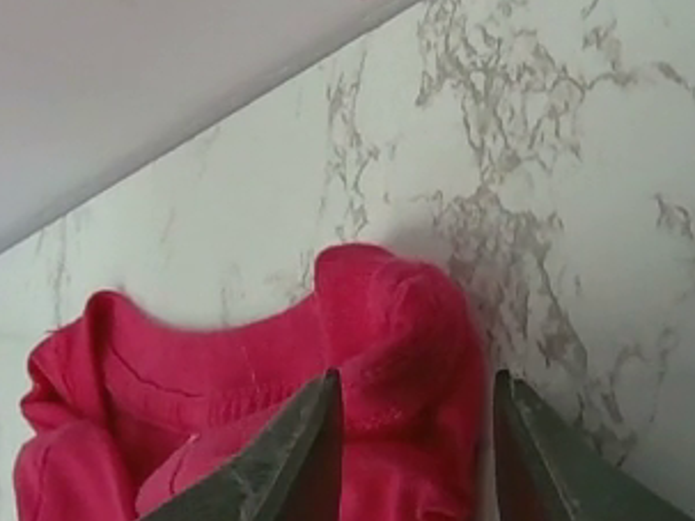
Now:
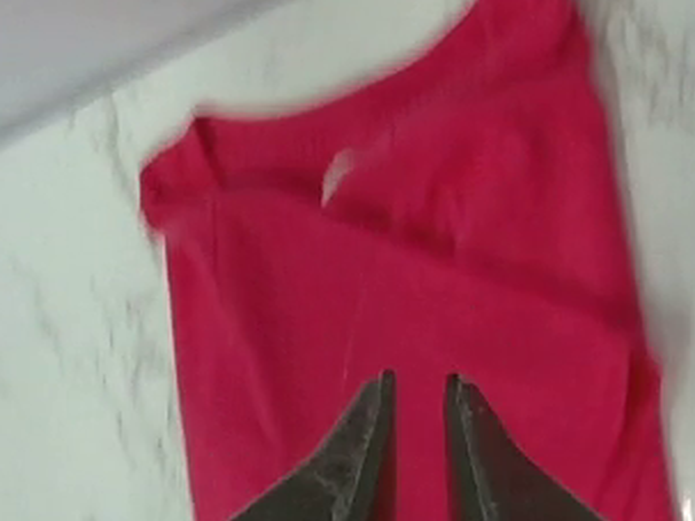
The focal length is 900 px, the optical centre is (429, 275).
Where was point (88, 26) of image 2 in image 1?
out of view
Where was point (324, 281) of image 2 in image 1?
out of view
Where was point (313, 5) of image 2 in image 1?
[209, 152]
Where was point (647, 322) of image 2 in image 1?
out of view
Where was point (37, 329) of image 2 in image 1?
out of view
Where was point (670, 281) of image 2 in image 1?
out of view
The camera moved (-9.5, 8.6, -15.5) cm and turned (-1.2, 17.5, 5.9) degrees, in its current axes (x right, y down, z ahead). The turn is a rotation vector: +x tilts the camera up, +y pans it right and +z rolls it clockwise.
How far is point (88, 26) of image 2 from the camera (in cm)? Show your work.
Match in image 1: out of view, so can't triangulate
Depth ≈ 39.4 cm
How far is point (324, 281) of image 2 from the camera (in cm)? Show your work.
Match in image 1: out of view, so can't triangulate
Depth ≈ 36.7 cm
